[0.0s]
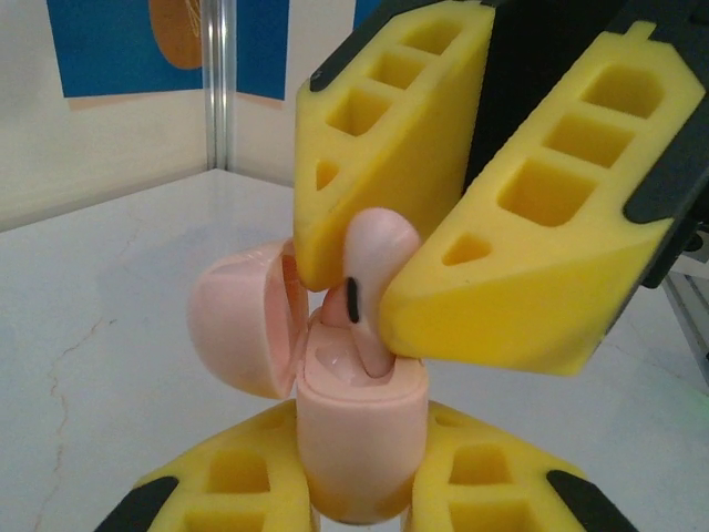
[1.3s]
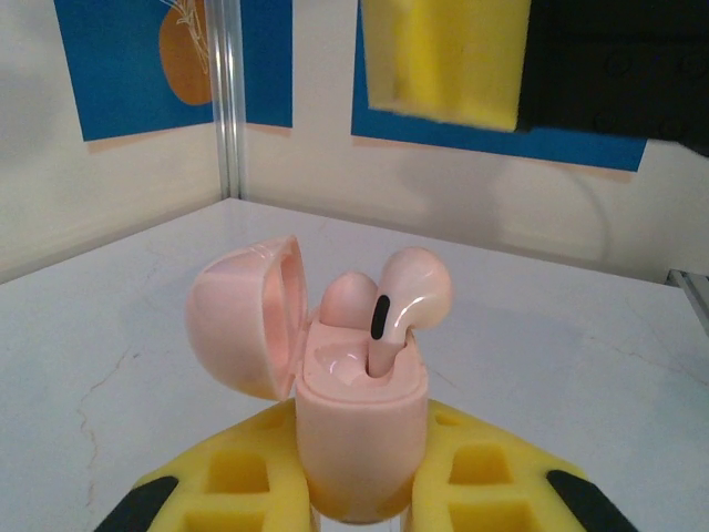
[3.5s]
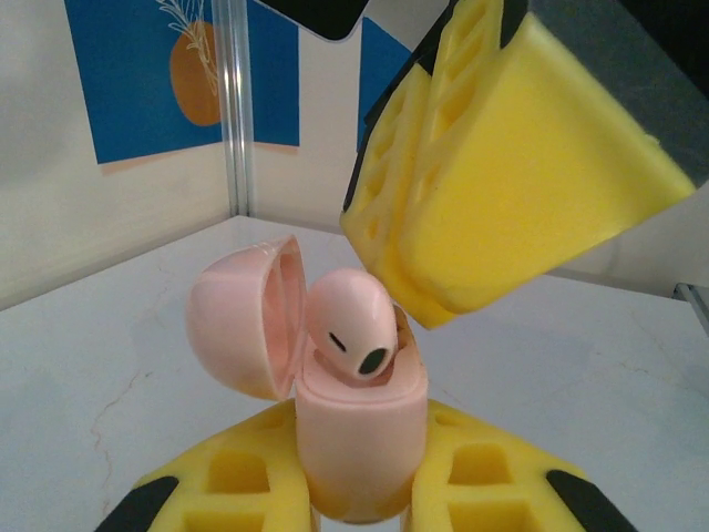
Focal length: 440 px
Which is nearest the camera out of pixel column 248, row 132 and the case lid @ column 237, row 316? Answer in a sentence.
The closer one is the case lid @ column 237, row 316.
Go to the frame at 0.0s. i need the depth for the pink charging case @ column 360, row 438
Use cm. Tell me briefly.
Approximately 5.8 centimeters.
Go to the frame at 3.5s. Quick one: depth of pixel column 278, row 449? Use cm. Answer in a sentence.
It's about 6.8 centimeters away.
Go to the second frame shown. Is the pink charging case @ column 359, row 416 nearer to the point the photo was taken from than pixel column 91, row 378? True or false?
true
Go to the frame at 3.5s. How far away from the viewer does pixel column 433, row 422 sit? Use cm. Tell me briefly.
Estimated at 7.4 centimeters.
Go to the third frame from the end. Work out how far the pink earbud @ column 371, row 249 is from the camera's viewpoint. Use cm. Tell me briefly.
Depth: 6.4 centimeters.
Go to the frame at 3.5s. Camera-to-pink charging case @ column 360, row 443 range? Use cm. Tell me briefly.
Looks like 5.9 centimeters.
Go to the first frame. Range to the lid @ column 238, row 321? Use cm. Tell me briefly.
Close to 6.0 centimeters.
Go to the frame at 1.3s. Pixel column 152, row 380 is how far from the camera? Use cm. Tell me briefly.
Roughly 34.4 centimeters from the viewpoint.
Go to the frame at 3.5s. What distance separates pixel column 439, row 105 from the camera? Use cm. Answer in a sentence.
It's roughly 7.5 centimeters from the lens.
